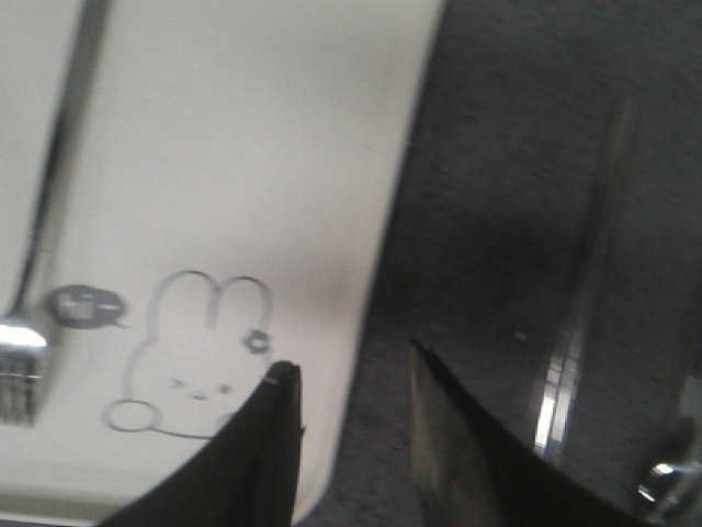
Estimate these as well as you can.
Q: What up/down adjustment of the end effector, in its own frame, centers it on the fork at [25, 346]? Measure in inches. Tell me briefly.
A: Move the gripper 1.7 in down.
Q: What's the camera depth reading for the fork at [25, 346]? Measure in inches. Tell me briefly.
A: Estimated at 8.7 in.
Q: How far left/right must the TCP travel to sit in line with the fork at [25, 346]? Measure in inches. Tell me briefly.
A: It comes to 5.3 in left.
